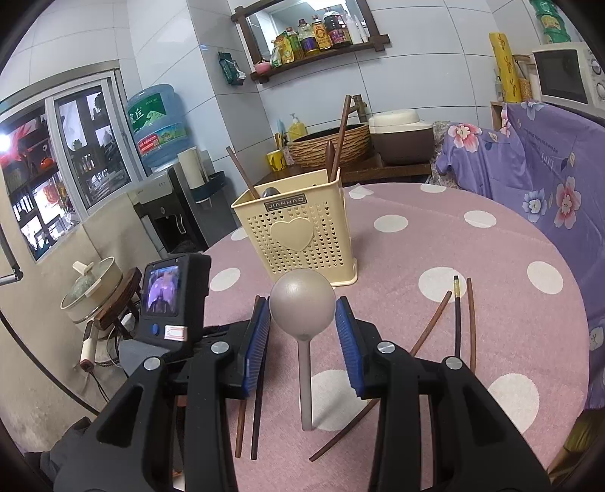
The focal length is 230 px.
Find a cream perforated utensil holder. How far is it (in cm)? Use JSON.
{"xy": [299, 228], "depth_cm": 29.1}
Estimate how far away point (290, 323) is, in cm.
12.3
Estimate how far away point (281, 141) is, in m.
1.21
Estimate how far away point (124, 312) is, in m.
0.56
